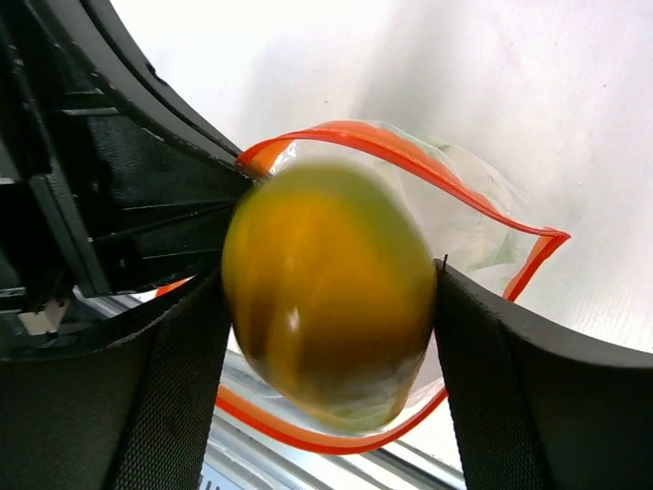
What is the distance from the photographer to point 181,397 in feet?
0.330

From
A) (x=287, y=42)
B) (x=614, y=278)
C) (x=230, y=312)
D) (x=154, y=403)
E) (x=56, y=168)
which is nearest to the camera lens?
(x=154, y=403)

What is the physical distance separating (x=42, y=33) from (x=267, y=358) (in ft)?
0.348

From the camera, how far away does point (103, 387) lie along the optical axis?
0.067 m

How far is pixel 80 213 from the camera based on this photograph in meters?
0.120

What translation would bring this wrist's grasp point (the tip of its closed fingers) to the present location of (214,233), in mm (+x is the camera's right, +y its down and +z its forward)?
(-42, -22, 0)

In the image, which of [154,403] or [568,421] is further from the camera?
[154,403]

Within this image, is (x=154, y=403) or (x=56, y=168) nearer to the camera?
(x=154, y=403)

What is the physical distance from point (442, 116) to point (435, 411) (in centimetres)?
25.1

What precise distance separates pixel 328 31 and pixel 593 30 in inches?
9.16

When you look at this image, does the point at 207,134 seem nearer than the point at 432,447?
Yes

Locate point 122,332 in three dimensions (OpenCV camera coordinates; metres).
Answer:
(-0.048, 0.019, 0.091)

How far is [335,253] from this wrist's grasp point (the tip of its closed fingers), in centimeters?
3.7

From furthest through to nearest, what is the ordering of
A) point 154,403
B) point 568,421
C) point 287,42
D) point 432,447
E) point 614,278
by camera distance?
point 287,42 > point 432,447 > point 614,278 > point 154,403 > point 568,421

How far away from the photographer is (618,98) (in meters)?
0.297

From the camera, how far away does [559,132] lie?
310 millimetres

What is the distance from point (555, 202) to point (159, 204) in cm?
29.0

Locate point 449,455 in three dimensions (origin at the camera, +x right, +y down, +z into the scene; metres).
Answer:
(0.096, 0.168, 0.320)

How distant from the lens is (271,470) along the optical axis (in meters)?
0.380

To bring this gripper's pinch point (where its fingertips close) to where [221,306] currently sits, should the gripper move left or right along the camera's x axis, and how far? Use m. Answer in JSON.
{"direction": "left", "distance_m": 0.036}

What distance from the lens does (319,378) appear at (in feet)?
0.408

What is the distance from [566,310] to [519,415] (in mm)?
261

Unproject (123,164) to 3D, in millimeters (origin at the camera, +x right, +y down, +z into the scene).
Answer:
(-65, -26, 124)

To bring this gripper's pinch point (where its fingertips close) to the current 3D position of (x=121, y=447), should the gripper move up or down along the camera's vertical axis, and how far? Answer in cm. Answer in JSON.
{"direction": "down", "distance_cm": 2.1}

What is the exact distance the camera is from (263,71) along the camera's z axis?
16.77 inches

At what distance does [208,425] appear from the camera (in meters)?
0.122

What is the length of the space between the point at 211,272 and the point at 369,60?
1.029 feet
